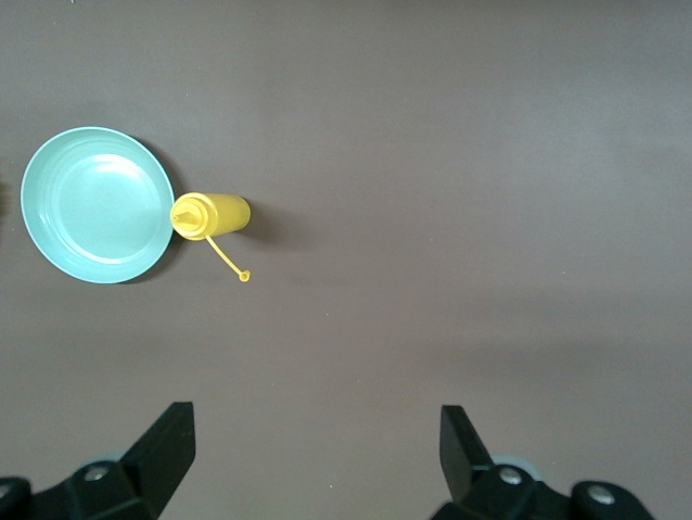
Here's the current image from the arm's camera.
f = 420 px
<question>Say how far the point at x=215, y=162 is from the point at x=13, y=303.
(a) 1.291 m
(b) 0.673 m
(c) 0.351 m
(d) 2.475 m</question>
<answer>(c) 0.351 m</answer>
<question>What depth does the camera see the point at x=215, y=162 at?
(a) 0.547 m
(b) 0.292 m</question>
<answer>(a) 0.547 m</answer>
<question>Tell me the distance from the camera to the point at x=406, y=198.
(a) 0.546 m
(b) 0.292 m</question>
<answer>(a) 0.546 m</answer>
<question>Camera distance of the point at x=53, y=124?
(a) 0.545 m
(b) 1.130 m</question>
<answer>(a) 0.545 m</answer>
<question>What is the Euclidean distance between the point at x=552, y=417 and the point at x=225, y=200?
(a) 0.311 m
(b) 0.530 m
(c) 0.182 m</question>
<answer>(b) 0.530 m</answer>
<question>what depth is the point at x=552, y=417 at
(a) 0.272 m
(b) 0.588 m</question>
<answer>(b) 0.588 m</answer>
<question>is the point at x=225, y=200 nearer to camera compared to the point at x=13, y=303
(a) No
(b) Yes</question>
<answer>(b) Yes</answer>
